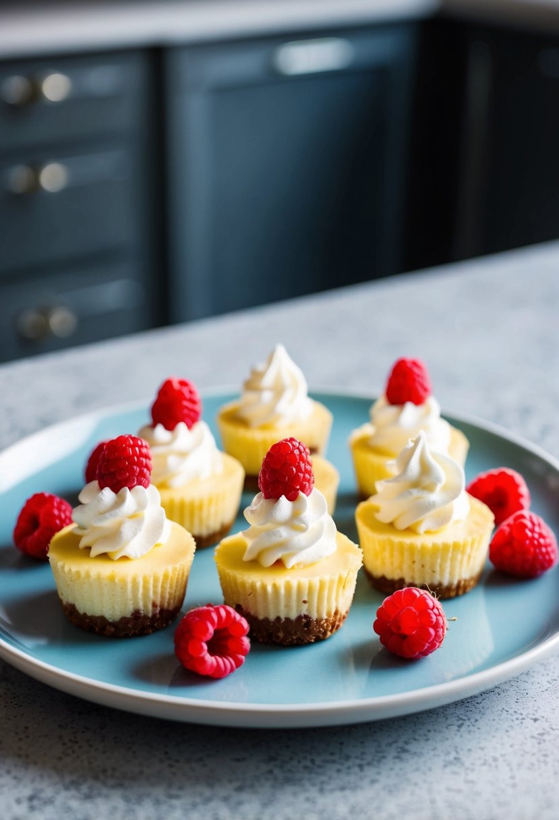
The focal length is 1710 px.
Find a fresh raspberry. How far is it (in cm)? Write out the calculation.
Pixel: (212, 640)
Endpoints: (174, 649), (247, 632)
Span in the image = sqrt((247 - 174)^2 + (649 - 632)^2) = 75 px
Physical span ≈ 2.4 cm
Depth = focal length * physical span / span in the image = 1710 * 2.4 / 75 = 54.7 cm
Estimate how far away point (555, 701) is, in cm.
55.2
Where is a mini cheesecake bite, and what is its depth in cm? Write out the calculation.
Pixel: (288, 556)
Endpoints: (284, 440), (292, 645)
Span in the image = sqrt((292 - 284)^2 + (645 - 440)^2) = 205 px
Physical span ≈ 7.0 cm
Depth = focal length * physical span / span in the image = 1710 * 7.0 / 205 = 58.4 cm
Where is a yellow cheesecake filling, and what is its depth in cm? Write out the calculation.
Pixel: (121, 576)
Endpoints: (55, 578), (187, 575)
Span in the image = sqrt((187 - 55)^2 + (578 - 575)^2) = 132 px
Physical span ≈ 4.5 cm
Depth = focal length * physical span / span in the image = 1710 * 4.5 / 132 = 58.3 cm
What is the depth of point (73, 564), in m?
0.580
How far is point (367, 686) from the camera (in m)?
0.547
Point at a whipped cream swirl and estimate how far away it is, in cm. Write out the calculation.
Pixel: (422, 490)
Endpoints: (377, 519), (459, 465)
Span in the image = sqrt((459 - 377)^2 + (519 - 465)^2) = 98 px
Physical span ≈ 3.5 cm
Depth = focal length * physical span / span in the image = 1710 * 3.5 / 98 = 61.1 cm
